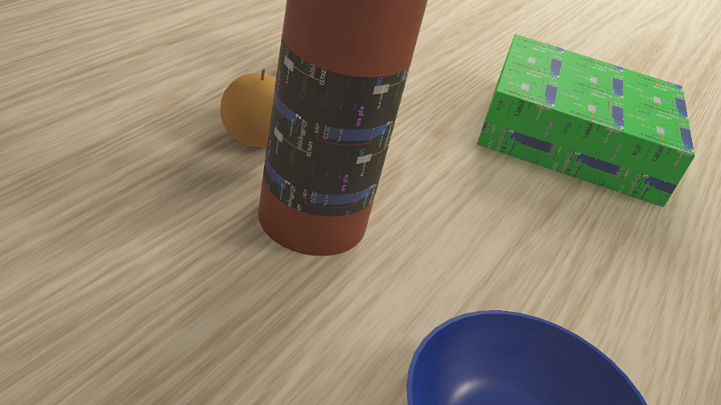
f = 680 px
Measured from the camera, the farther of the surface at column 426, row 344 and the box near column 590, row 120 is the box near column 590, row 120.
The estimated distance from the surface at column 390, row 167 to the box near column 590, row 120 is 19 cm.
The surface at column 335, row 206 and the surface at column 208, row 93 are 24 cm apart.
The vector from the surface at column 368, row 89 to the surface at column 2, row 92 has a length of 36 cm.
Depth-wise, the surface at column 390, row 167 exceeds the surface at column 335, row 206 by 14 cm.
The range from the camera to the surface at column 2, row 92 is 60 cm.
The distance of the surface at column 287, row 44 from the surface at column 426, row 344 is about 21 cm.
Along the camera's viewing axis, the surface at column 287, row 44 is 43 cm out.
